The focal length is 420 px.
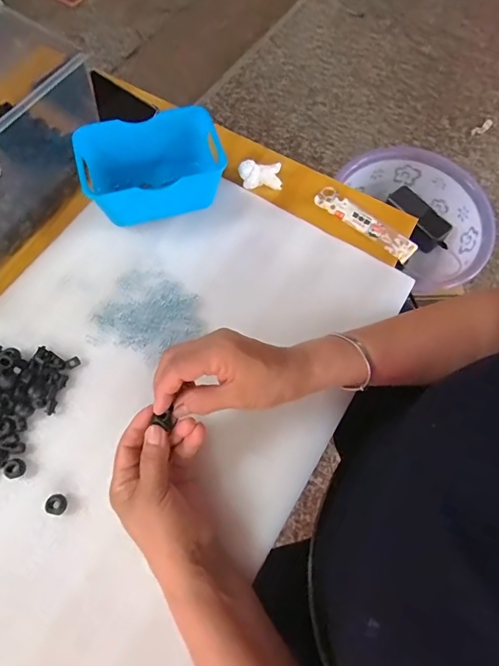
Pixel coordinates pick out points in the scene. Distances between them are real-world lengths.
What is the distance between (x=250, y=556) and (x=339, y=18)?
1544 mm

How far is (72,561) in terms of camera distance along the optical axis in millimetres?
363

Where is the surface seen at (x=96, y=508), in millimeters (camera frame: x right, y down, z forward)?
(-140, 160, 382)

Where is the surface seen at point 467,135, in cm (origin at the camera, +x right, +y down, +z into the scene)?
(63.5, -57.5, 121.7)

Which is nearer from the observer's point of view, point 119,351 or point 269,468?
point 269,468

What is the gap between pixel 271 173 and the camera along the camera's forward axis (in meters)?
0.520

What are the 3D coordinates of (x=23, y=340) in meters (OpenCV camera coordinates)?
(-0.236, 0.007, 0.432)

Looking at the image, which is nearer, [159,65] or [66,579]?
[66,579]

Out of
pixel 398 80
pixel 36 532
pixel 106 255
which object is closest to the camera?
pixel 36 532

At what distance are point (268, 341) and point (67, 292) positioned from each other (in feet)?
0.744

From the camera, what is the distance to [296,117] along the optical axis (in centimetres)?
121.4

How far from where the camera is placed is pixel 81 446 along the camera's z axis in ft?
1.309

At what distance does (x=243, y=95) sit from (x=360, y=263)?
978 mm

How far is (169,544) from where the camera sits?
322 mm

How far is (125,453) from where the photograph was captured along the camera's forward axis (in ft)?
1.155

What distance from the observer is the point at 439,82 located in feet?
4.097

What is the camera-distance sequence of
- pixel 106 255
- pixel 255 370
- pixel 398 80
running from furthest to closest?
pixel 398 80 → pixel 106 255 → pixel 255 370

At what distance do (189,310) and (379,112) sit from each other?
1.098 m

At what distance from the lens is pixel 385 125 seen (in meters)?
1.216

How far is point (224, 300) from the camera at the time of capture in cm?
45.7

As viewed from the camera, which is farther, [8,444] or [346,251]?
[346,251]

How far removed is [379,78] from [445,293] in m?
0.844

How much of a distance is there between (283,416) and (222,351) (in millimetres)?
105
